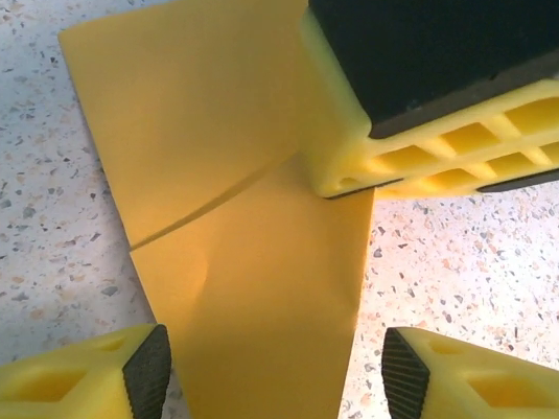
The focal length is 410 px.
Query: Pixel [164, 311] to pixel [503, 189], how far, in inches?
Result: ~3.7 inches
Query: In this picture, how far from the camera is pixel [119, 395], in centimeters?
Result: ~6.7 centimeters
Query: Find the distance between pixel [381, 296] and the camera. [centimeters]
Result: ~14.7 centimeters
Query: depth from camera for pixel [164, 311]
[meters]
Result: ~0.118 meters
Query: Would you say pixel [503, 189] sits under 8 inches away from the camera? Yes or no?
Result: yes
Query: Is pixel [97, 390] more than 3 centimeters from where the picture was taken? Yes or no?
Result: yes
